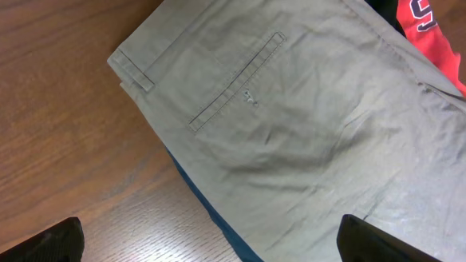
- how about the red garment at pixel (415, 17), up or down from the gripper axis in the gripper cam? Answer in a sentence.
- Pointing the TCP at the red garment means moving it in the image up.
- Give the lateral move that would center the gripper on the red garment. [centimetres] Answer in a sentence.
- Centering the tool tip on the red garment calls for a sideways translation of 25.5 centimetres to the right.
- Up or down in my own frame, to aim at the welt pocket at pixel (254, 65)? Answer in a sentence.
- As shown by the wrist cam, the gripper reaches the welt pocket in aim by moving up.
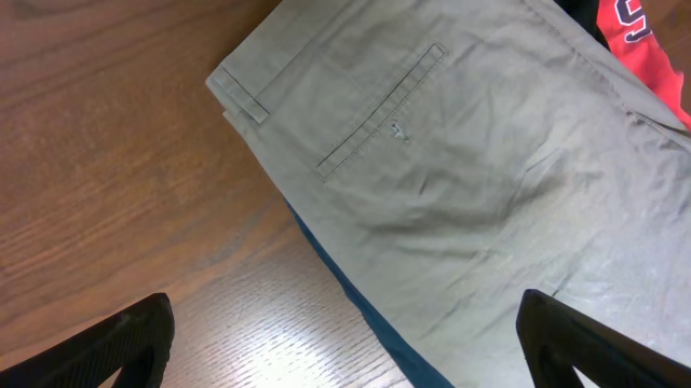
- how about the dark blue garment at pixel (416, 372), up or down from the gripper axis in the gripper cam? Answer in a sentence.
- Pointing the TCP at the dark blue garment at pixel (416, 372) means moving it in the image down.
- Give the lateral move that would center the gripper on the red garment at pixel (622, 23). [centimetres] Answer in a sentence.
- Centering the tool tip on the red garment at pixel (622, 23) calls for a sideways translation of 25.5 centimetres to the right.
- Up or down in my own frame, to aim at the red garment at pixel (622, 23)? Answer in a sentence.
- As shown by the wrist cam, the gripper reaches the red garment at pixel (622, 23) in aim by moving up.
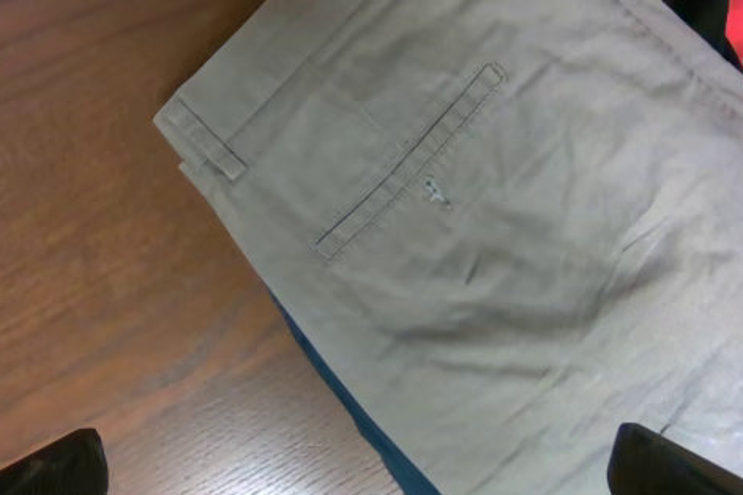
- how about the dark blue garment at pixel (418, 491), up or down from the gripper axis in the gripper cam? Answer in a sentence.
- Pointing the TCP at the dark blue garment means moving it in the image down.
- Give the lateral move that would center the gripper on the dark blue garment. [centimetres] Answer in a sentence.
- Centering the tool tip on the dark blue garment calls for a sideways translation of 3.8 centimetres to the right.
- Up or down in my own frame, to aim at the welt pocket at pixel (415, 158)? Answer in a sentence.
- As shown by the wrist cam, the gripper reaches the welt pocket at pixel (415, 158) in aim by moving up.
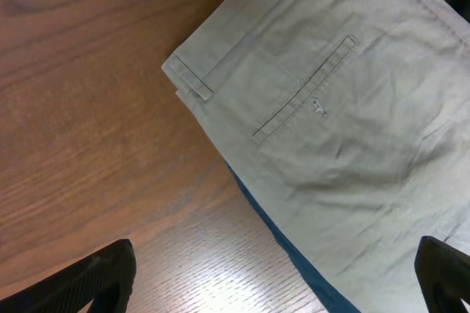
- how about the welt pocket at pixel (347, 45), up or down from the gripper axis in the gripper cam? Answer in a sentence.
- Pointing the TCP at the welt pocket means moving it in the image up.
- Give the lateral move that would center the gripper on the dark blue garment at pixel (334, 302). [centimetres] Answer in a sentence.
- Centering the tool tip on the dark blue garment calls for a sideways translation of 6.7 centimetres to the right.
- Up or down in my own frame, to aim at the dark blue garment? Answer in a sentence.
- As shown by the wrist cam, the gripper reaches the dark blue garment in aim by moving down.
